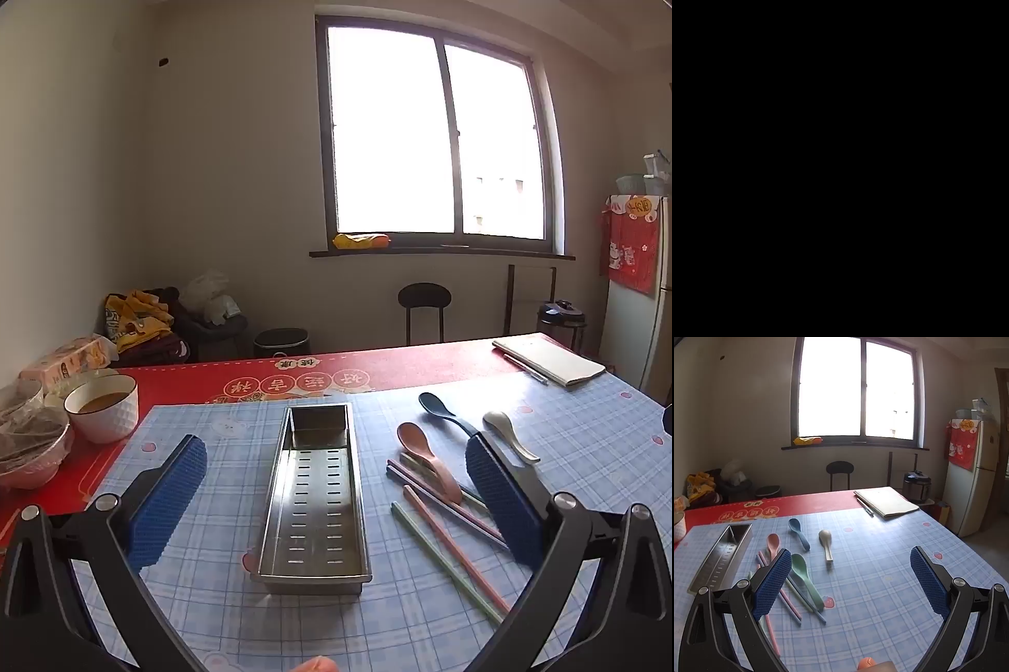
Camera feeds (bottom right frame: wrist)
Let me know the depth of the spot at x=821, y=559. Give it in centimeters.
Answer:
36.2
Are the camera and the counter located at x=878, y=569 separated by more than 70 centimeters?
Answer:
nope
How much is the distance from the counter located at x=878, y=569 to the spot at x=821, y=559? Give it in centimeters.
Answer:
13.3
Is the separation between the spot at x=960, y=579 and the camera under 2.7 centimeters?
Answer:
nope
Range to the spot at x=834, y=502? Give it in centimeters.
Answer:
66.8
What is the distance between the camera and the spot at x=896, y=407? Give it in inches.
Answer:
58.7
